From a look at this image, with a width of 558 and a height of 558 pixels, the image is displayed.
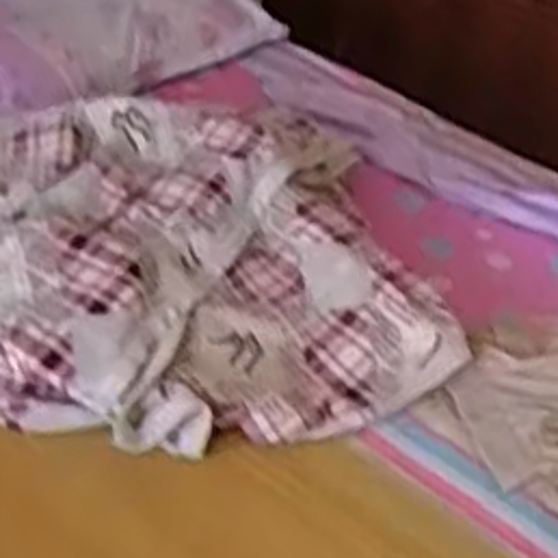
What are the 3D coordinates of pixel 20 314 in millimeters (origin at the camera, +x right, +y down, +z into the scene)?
(-278, 38, 1401)

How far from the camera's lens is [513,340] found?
1621 mm

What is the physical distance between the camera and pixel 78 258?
1.469 m

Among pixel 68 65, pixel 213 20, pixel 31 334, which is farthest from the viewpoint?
pixel 213 20

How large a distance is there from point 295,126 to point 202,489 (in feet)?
1.923

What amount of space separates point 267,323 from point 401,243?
399 mm

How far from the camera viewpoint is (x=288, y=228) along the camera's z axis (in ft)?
5.460

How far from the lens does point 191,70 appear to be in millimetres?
2191

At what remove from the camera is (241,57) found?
88.51 inches

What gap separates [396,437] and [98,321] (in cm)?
37.7

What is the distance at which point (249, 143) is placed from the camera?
173.4 centimetres

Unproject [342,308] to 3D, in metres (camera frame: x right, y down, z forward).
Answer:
(0.080, 0.037, 1.614)

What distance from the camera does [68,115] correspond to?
1651 millimetres

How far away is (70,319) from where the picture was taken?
4.690ft

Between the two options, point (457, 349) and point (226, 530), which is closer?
point (226, 530)

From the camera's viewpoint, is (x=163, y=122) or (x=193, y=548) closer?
(x=193, y=548)

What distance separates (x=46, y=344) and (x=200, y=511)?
0.257 meters

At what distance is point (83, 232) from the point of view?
149.5 cm

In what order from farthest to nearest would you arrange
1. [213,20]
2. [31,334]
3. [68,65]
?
[213,20] > [68,65] > [31,334]

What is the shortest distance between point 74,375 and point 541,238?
837mm

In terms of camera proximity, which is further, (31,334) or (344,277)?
(344,277)

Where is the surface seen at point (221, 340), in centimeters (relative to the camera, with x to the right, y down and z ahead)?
(-6.7, 7.2, 152.1)

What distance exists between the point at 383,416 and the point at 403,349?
9.1 centimetres
